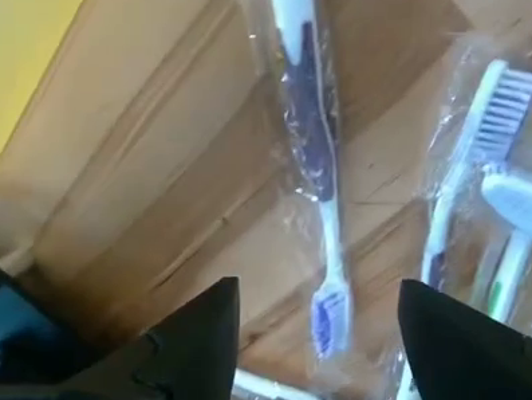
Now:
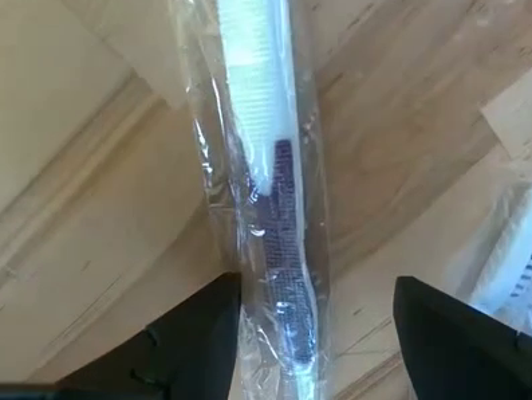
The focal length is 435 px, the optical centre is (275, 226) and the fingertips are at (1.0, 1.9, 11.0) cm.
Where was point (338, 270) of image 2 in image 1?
[353, 132]
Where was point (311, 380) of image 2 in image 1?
[332, 214]
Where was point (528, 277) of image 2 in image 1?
[485, 130]
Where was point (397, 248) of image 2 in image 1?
[393, 115]
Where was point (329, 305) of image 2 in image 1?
[350, 159]
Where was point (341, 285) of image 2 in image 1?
[356, 144]
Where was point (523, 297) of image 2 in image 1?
[482, 150]
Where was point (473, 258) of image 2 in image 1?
[446, 119]
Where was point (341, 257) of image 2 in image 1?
[354, 121]
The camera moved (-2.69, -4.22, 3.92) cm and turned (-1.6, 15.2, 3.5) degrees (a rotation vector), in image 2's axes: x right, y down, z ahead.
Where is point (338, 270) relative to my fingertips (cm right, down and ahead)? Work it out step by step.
Same point in image 1: (353, 132)
Lens distortion: small
Corrected for the turn = (353, 132) rotated by (1.6, -15.2, -3.5) degrees = (231, 119)
Parallax in y = 119 - 270 = -151 px
Pixels from centre = 119 - 226 = -107 px
Depth = (focal length × move down - pixels from centre × move ahead) / parallax = (435 × (-4.22) - (-107) × 3.92) / (-151) = (-1835.7 - (-419.44)) / (-151) = -1416.26 / (-151) = 9.4 cm
Right of the camera = (x - centre x) × depth / focal length = (338 - 275) × 9.4 / 435 = 1.4 cm
Down from the camera = (y - centre y) × depth / focal length = (270 - 226) × 9.4 / 435 = 1.0 cm
From the fingertips = (right, down, depth) - fingertips = (1.4, 1.0, 9.4) - (1.0, 1.9, 11.0) = (0.4, -0.9, -1.6) cm
Between the fingers? maybe
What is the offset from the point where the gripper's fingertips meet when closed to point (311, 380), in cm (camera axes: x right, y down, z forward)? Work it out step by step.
Same point in image 1: (332, 214)
Lens distortion: small
Corrected for the turn = (332, 214) rotated by (1.6, -15.2, -3.5) degrees = (215, 202)
Parallax in y = 202 - 380 = -178 px
Pixels from centre = 202 - 226 = -24 px
Depth = (focal length × move down - pixels from centre × move ahead) / parallax = (435 × (-4.22) - (-24) × 3.92) / (-178) = (-1835.7 - (-94.08)) / (-178) = -1741.62 / (-178) = 9.8 cm
Right of the camera = (x - centre x) × depth / focal length = (311 - 275) × 9.8 / 435 = 0.8 cm
Down from the camera = (y - centre y) × depth / focal length = (380 - 226) × 9.8 / 435 = 3.5 cm
From the fingertips = (right, down, depth) - fingertips = (0.8, 3.5, 9.8) - (1.0, 1.9, 11.0) = (-0.2, 1.6, -1.2) cm
Between the fingers? maybe
